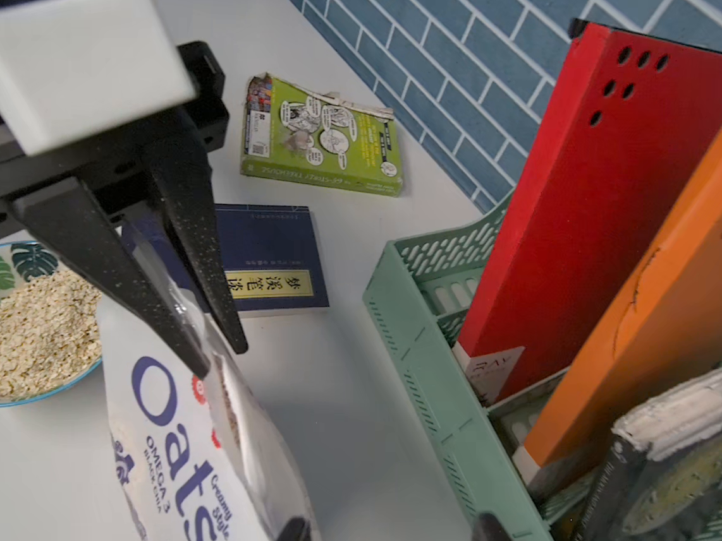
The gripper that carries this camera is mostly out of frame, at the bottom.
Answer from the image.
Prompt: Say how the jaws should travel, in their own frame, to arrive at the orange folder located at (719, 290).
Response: Right: 19.1 cm / down: 2.1 cm / forward: 15.7 cm

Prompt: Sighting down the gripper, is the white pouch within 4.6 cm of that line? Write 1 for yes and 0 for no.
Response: 0

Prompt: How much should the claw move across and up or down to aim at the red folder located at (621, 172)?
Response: Right: 15.2 cm / up: 2.9 cm

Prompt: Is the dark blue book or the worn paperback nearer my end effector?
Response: The worn paperback

